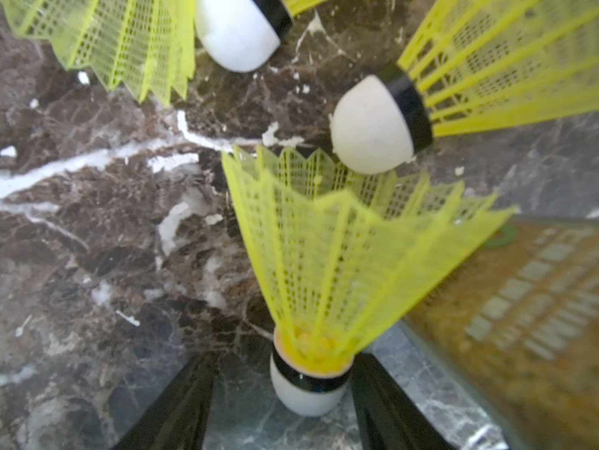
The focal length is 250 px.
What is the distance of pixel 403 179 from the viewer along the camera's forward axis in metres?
0.10

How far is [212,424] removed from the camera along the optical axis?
101 millimetres

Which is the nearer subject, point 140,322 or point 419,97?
point 419,97

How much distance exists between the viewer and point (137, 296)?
0.09m

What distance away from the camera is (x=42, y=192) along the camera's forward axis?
8.8 cm

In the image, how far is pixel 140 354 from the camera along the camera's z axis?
0.315 feet

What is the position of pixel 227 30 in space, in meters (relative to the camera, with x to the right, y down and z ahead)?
(-0.020, -0.051, 0.069)

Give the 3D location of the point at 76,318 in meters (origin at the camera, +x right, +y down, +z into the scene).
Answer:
(-0.088, 0.034, 0.093)

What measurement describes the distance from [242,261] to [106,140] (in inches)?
2.58

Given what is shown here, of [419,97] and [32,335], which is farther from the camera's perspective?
[32,335]

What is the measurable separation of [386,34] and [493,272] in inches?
3.21

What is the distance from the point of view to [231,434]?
10.2cm

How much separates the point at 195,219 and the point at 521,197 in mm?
124

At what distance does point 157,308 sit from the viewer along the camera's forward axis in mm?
95

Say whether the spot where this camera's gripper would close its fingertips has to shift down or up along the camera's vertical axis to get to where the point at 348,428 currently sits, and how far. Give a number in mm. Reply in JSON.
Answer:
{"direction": "down", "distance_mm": 27}

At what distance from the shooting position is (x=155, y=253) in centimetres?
9.3

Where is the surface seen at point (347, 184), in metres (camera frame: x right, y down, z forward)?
(0.018, -0.014, 0.096)

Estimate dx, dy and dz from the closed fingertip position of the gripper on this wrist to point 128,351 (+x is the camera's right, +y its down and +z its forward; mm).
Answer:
(-62, -3, 0)

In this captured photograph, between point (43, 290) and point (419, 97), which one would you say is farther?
point (43, 290)

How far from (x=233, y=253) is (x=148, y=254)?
0.108ft

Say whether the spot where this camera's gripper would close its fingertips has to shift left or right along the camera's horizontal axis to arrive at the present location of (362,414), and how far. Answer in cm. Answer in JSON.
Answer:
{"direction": "right", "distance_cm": 2.7}

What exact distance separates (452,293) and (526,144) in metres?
0.07

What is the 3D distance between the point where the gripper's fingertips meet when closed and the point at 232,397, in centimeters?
2.6

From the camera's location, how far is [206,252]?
0.310 feet
